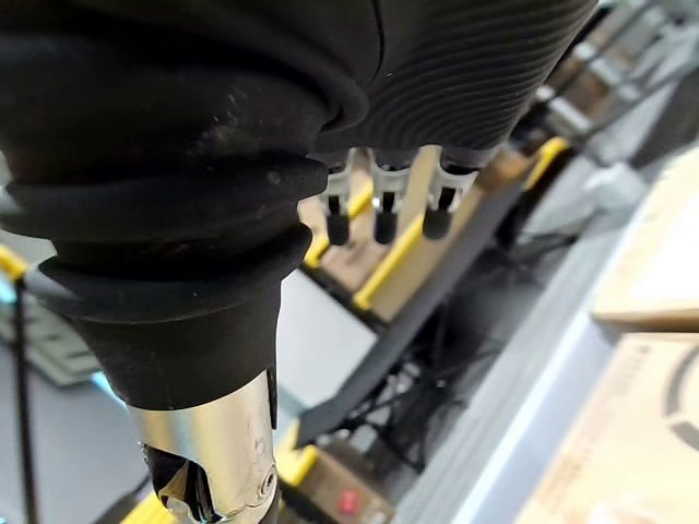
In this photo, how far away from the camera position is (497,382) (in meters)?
1.007

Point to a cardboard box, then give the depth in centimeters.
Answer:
(656, 438), 16.9 centimeters

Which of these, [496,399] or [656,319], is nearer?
[656,319]

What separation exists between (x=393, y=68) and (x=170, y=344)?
6.5 cm

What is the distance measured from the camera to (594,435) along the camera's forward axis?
0.655ft

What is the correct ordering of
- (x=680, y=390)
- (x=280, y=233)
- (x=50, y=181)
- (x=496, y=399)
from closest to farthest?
(x=50, y=181) < (x=280, y=233) < (x=680, y=390) < (x=496, y=399)

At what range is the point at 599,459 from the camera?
0.187 meters

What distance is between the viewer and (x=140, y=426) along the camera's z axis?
7.3 centimetres

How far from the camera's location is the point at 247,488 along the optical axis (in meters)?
0.084

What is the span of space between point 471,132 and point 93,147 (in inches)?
3.05

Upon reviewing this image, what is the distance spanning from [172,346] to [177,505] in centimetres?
4.5

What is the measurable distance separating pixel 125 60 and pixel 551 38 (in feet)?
0.212

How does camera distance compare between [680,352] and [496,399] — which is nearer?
[680,352]

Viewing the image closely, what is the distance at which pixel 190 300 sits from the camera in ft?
0.181

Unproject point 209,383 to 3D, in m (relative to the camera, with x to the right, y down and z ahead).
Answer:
(-0.028, 0.022, 0.069)

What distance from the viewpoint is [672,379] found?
0.598 feet

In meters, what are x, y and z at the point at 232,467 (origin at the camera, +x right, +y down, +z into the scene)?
(-0.026, 0.046, 0.079)

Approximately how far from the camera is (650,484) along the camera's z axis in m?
0.157
